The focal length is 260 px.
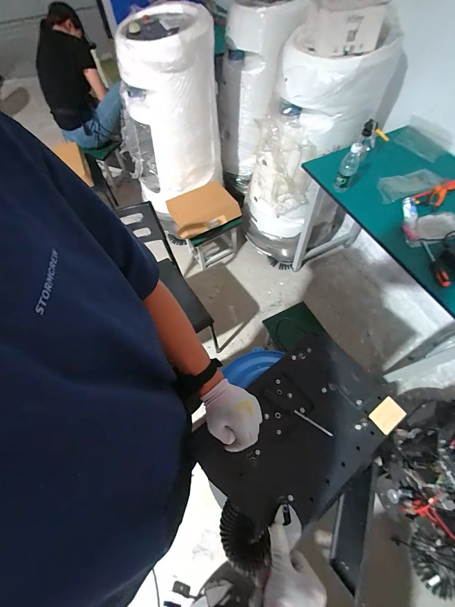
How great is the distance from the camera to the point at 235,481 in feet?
1.49

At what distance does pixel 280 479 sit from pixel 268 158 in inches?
54.71

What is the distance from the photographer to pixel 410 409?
1.20m

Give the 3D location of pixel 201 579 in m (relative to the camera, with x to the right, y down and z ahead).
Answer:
(-0.102, 1.096, 1.021)

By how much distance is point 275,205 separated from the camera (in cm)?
146.3

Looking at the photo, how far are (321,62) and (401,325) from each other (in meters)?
1.40

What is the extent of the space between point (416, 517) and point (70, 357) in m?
1.37

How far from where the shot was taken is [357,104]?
3.608ft

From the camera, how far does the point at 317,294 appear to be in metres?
1.61

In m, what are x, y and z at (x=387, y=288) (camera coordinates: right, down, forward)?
(1.013, -0.095, 1.629)

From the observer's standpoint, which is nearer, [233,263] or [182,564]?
[182,564]

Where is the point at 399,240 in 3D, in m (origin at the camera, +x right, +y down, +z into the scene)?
(0.623, -0.229, 0.933)

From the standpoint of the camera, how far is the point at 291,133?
1.21 metres

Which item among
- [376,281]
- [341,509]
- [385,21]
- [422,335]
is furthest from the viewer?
[376,281]

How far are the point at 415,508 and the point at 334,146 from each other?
1546 mm

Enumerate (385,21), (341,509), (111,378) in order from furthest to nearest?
(385,21) > (341,509) > (111,378)

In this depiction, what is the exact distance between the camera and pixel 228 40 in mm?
1422

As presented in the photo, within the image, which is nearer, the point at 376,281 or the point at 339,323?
the point at 339,323

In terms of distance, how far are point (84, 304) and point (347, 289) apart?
60.83 inches

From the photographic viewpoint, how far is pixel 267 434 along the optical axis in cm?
48.0

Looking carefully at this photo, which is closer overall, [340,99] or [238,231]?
[340,99]

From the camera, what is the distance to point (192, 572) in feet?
3.43

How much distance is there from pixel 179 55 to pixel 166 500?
4.962 feet
